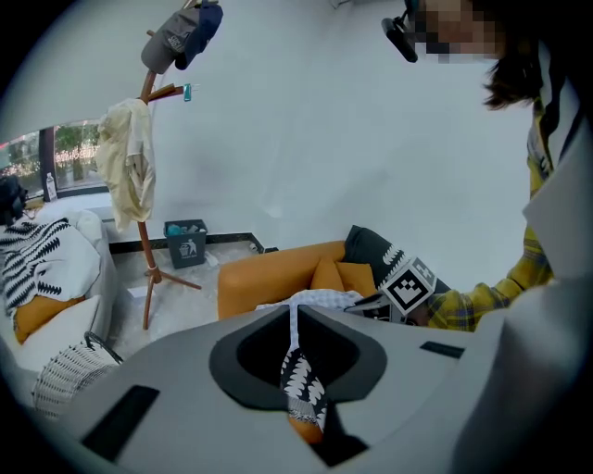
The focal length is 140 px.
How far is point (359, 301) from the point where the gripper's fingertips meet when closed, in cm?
27.2

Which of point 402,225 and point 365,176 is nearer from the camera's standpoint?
point 402,225

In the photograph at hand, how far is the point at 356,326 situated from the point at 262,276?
317 mm

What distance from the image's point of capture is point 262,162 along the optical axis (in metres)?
1.016

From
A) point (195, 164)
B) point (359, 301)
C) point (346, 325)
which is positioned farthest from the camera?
point (195, 164)

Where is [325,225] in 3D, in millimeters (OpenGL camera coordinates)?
(207, 75, -853)

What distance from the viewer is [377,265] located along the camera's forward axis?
57.1cm

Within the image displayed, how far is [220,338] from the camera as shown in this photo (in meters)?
0.053

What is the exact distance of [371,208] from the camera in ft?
2.168

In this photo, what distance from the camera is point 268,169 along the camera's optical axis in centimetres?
108.0

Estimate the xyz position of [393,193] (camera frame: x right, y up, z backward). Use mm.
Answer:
(489, 216, -577)

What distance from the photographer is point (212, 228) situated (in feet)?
3.526

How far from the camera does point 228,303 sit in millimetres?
332

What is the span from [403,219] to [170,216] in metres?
1.414

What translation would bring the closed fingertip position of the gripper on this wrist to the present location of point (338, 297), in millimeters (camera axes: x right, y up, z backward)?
(114, -105, -232)

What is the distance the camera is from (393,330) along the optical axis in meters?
0.052

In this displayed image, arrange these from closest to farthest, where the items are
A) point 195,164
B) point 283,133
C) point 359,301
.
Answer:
1. point 359,301
2. point 195,164
3. point 283,133

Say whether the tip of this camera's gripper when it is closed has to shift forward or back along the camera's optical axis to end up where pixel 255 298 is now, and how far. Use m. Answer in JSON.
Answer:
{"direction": "forward", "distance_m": 0.250}

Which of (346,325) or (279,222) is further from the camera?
(279,222)

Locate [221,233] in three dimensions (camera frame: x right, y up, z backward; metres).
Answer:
(-0.618, 0.033, -1.157)

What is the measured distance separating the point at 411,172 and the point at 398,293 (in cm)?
62.9

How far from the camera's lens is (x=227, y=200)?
102.9 centimetres

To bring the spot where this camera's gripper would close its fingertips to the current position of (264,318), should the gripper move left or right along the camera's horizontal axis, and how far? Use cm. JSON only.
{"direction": "left", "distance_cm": 2.5}

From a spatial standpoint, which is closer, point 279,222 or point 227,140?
point 227,140

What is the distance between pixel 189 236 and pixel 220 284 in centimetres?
62.9

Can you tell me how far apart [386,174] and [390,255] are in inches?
15.52

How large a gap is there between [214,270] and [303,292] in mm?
809
